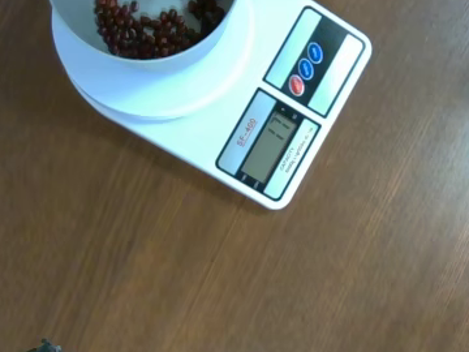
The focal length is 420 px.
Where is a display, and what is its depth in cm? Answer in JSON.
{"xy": [270, 146], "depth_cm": 31.7}
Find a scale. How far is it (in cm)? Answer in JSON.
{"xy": [237, 112], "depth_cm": 31.4}
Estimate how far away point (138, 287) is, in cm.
32.8
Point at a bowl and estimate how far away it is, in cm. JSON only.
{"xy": [67, 11], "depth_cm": 26.0}
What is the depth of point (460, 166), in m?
0.339
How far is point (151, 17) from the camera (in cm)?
29.6
